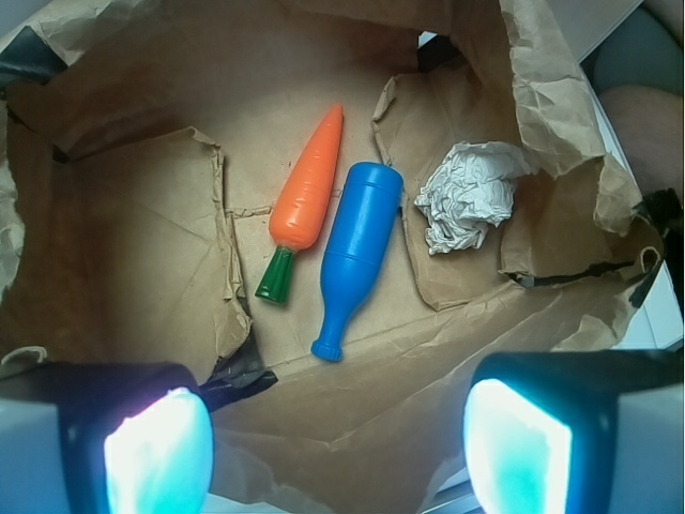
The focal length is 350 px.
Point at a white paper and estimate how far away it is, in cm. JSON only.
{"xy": [468, 196], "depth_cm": 18.0}
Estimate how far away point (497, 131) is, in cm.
21.1
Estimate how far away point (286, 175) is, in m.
0.221
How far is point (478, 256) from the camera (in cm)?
21.3
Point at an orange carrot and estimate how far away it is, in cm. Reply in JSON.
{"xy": [308, 198], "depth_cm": 20.0}
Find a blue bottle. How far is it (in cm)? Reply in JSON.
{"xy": [355, 245], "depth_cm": 19.0}
